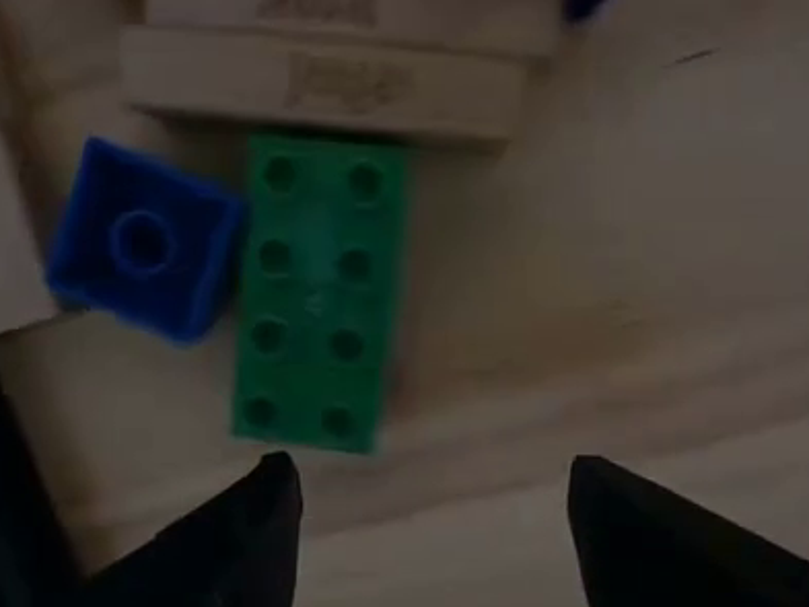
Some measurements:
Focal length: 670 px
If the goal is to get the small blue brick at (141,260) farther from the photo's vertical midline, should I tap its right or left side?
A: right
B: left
A
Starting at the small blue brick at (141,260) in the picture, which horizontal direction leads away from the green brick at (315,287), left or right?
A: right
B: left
B
